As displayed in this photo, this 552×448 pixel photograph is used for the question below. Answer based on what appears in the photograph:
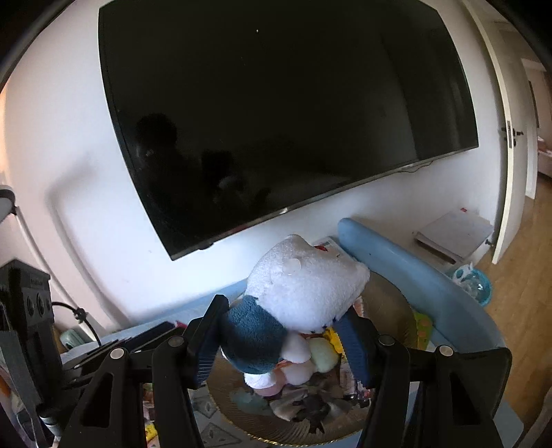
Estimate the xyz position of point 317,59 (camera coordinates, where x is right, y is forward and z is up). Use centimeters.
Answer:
(7.3, 26.7, 31.6)

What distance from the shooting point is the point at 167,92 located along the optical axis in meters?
0.225

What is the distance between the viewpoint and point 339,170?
14.05 inches

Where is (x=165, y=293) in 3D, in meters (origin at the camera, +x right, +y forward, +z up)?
(-0.265, 0.452, -0.130)

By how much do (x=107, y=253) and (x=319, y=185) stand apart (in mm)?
473

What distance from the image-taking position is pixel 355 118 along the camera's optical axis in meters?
0.330

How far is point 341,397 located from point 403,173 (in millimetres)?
603

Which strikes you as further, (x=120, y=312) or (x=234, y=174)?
(x=120, y=312)

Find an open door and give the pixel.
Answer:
[510, 138]

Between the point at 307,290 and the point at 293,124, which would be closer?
the point at 307,290

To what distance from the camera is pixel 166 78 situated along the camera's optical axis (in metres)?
0.215

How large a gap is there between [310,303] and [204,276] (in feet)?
1.373

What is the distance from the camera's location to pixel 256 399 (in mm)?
193

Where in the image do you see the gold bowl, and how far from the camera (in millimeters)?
(386, 299), 261 millimeters

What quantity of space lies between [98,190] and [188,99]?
0.271 metres

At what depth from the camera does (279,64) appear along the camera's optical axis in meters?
0.257

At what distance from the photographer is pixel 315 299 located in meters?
0.093

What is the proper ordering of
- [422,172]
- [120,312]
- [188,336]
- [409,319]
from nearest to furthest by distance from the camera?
[188,336]
[409,319]
[120,312]
[422,172]

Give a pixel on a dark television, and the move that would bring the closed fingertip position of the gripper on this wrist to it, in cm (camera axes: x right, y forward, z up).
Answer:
[276,113], offset (0.0, 16.1, 23.3)

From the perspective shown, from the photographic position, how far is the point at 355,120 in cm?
33.2
